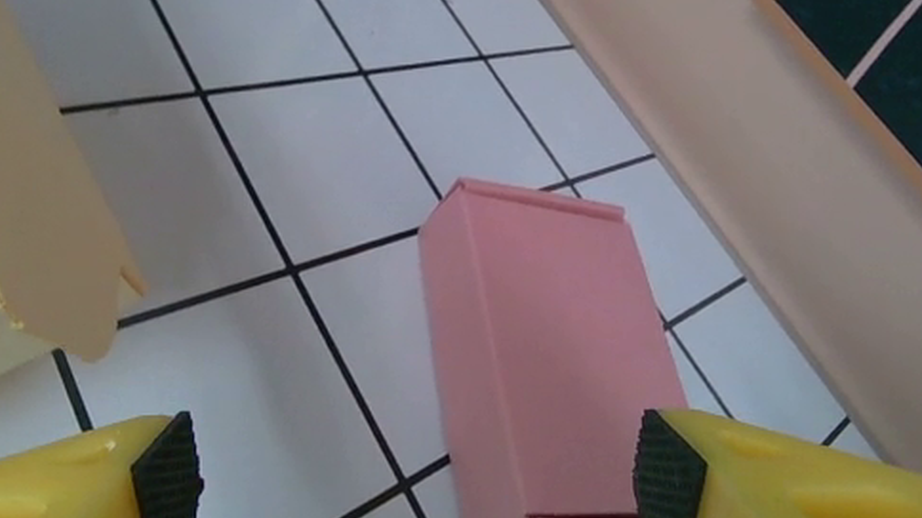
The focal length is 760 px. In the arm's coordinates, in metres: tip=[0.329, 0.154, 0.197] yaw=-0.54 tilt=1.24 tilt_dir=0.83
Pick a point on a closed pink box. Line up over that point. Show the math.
Closed pink box: pixel (545, 353)
Where the gripper would land: below the image
Error right in the image ≈ 0.141 m
Error up in the image ≈ 0.116 m
Image right, in the arm's axes = (cos(yaw), sin(yaw)) = (cos(-0.54), sin(-0.54)) = (0.858, -0.514)
Image up, in the arm's axes = (-sin(yaw), cos(yaw)) = (0.514, 0.858)
Move = error right × image right + error up × image up = 0.141 × (0.858, -0.514) + 0.116 × (0.514, 0.858) = (0.181, 0.027) m
New position = tip + move = (0.329, 0.154) + (0.181, 0.027) = (0.510, 0.181) m
Distance to move = √(0.181² + 0.027²) = 0.183 m
Lined up to begin with (within 0.02 m)? 0.183 ≥ 0.02, so no
